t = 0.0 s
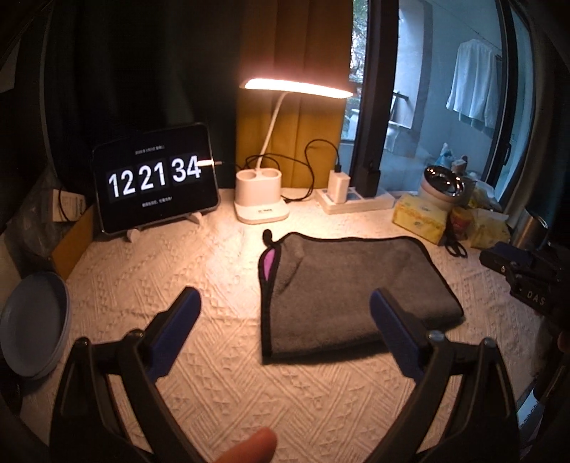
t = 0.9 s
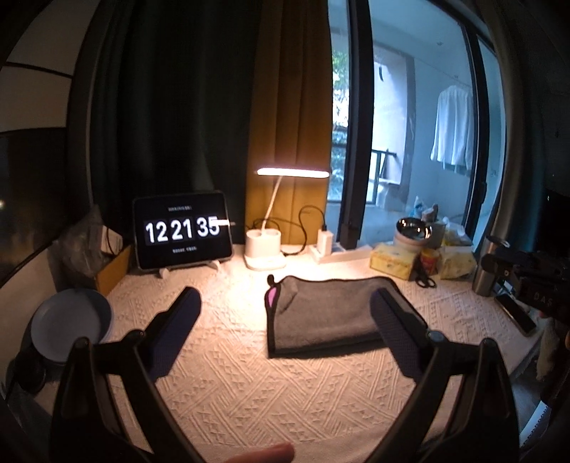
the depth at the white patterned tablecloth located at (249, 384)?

24.0 centimeters.

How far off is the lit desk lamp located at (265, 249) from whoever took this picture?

56.9 centimeters.

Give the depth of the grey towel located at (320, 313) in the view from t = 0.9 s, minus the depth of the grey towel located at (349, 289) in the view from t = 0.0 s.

9.9 centimeters.

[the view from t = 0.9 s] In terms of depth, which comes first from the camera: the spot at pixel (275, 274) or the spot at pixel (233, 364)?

The spot at pixel (233, 364).

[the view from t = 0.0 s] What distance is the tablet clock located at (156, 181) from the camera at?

36.0 centimeters.

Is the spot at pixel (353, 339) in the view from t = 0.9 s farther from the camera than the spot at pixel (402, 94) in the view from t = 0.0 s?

No.

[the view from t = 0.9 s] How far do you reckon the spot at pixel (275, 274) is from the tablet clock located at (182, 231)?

25.6 centimeters.

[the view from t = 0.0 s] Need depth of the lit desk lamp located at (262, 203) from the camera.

44.1 centimeters.

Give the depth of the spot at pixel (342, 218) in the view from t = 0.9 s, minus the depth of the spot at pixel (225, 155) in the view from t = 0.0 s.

34.0 centimeters.

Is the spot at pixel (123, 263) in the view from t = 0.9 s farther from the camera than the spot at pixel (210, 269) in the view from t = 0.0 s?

Yes.

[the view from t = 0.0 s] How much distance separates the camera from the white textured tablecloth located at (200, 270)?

30.5 centimeters.

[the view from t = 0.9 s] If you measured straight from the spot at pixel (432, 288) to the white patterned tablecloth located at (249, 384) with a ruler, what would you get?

48.3 centimeters.

